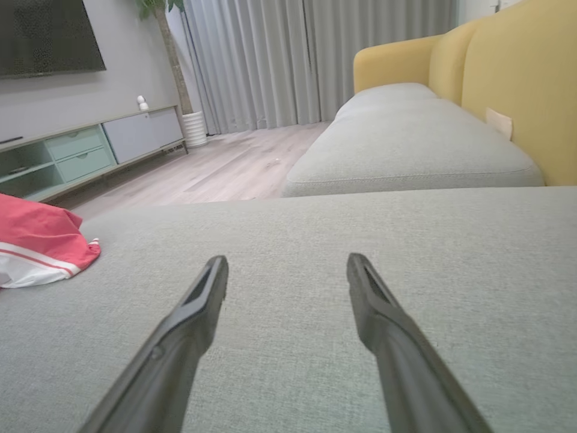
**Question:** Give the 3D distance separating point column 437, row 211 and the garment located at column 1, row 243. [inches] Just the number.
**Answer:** 21.4

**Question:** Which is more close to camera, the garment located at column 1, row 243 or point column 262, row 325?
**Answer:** point column 262, row 325

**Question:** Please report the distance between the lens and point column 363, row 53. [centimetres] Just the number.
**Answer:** 266.7

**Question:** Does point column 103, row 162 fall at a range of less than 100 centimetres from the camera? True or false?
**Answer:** false

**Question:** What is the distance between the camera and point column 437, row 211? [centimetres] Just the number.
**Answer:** 35.8

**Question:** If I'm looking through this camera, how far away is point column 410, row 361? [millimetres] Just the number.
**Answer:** 67

